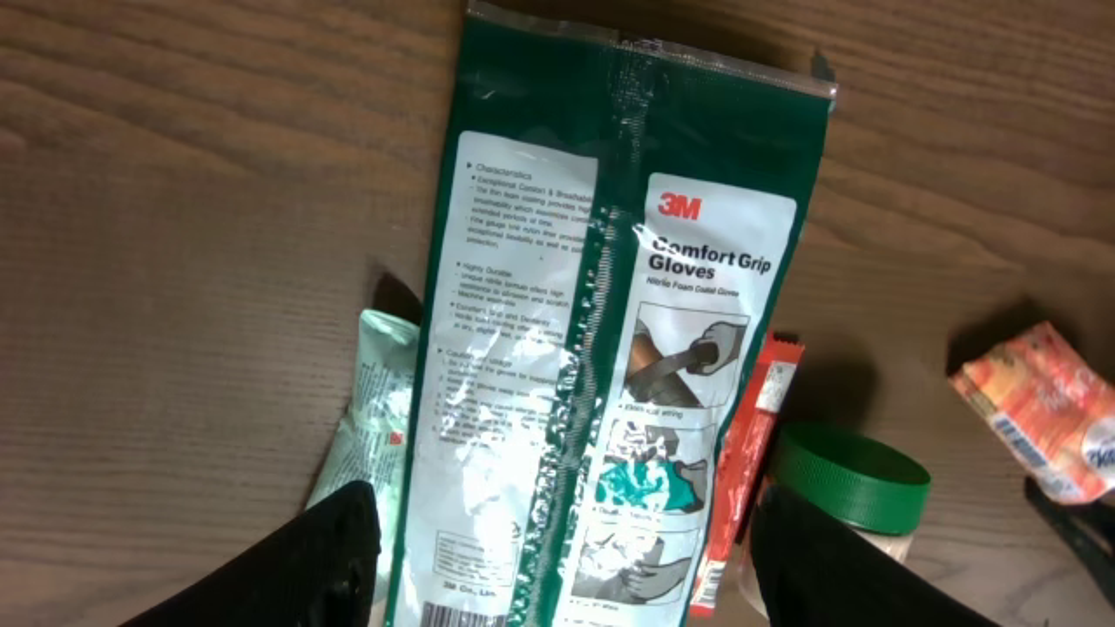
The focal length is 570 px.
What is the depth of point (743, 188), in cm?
21.1
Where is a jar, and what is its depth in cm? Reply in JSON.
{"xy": [842, 469], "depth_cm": 23.9}
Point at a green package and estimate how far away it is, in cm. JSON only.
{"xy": [633, 157], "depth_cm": 20.4}
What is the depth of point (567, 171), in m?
0.201
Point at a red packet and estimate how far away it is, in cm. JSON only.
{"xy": [779, 356], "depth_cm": 27.3}
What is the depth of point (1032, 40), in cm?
26.5
